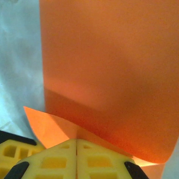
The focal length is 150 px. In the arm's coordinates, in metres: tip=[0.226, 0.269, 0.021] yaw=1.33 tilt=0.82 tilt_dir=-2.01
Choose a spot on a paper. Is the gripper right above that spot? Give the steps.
Paper: at (113, 63)
Where the gripper would land: (89, 139)
Gap right in the picture ≈ 0.015 m
Gap up in the picture ≈ 0.053 m
Picture right, in the arm's axes = (cos(yaw), sin(yaw)) = (cos(1.33), sin(1.33)) = (0.238, 0.971)
Picture up, in the arm's axes = (-sin(yaw), cos(yaw)) = (-0.971, 0.238)
Move = gap right × picture right + gap up × picture up = 0.015 × (0.238, 0.971) + 0.053 × (-0.971, 0.238) = (-0.048, 0.027) m
Target = tip + move = (0.226, 0.269) + (-0.048, 0.027) = (0.178, 0.296) m
Distance to move = √((-0.048)² + 0.027²) = 0.055 m
Lined up (within 0.02 m)? 0.055 ≥ 0.02, so no
